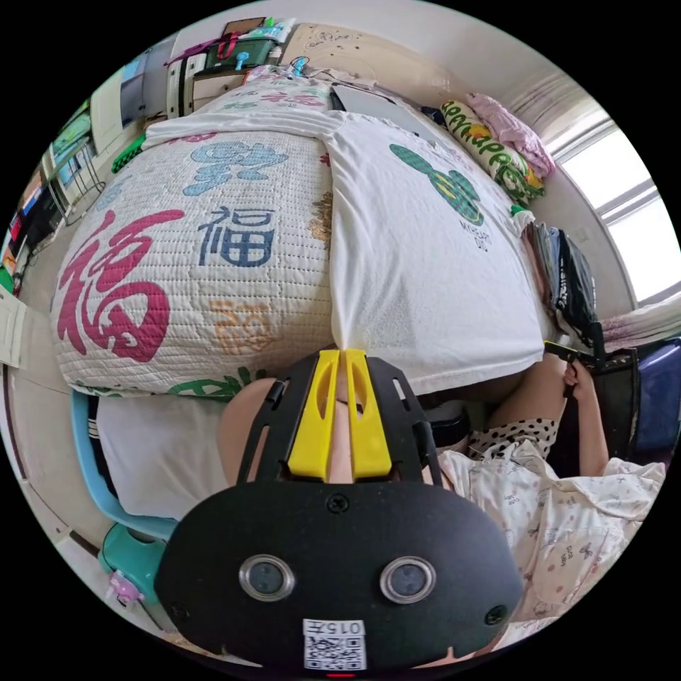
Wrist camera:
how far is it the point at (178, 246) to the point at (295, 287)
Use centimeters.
About 18.3 centimeters.

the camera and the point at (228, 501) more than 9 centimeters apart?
Nope.

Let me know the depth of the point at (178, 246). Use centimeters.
About 19.8 centimeters.

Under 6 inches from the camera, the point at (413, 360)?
Nope.

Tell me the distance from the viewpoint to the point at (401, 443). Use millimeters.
About 68 millimeters.

